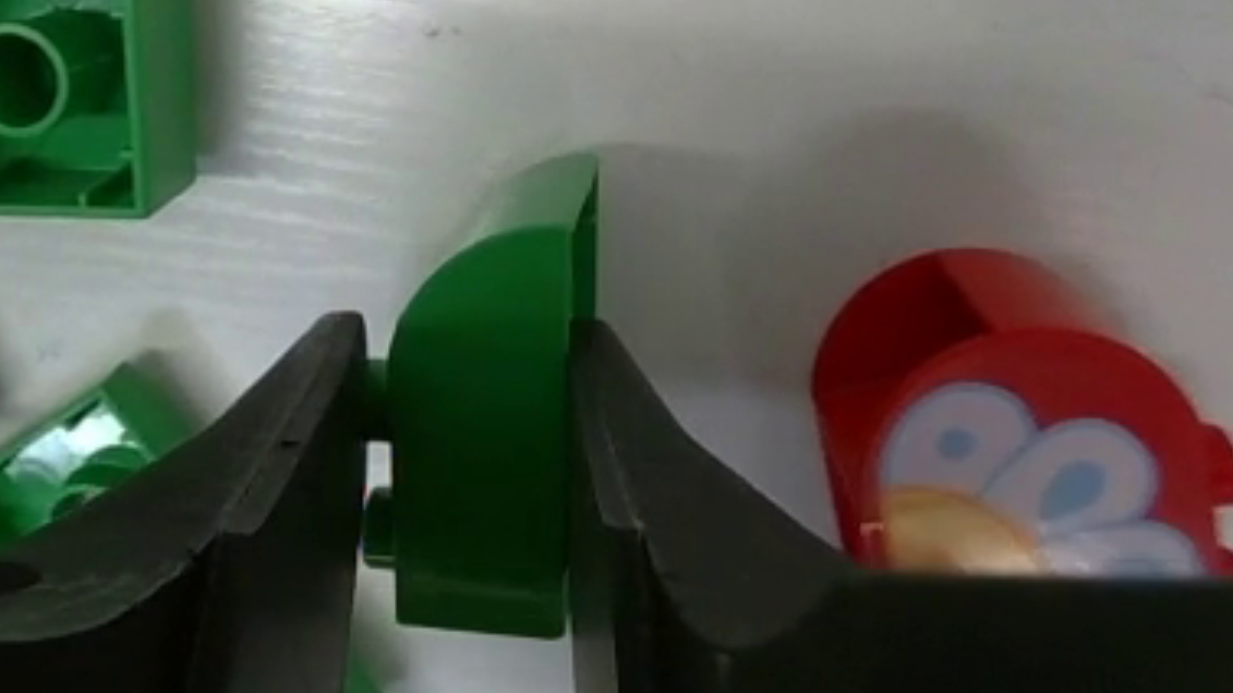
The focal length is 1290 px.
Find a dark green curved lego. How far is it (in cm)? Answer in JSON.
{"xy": [469, 524], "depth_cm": 13.7}
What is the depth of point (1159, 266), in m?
0.163
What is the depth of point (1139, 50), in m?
0.157
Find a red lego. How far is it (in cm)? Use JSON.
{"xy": [999, 439], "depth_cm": 13.7}
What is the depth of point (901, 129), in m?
0.161
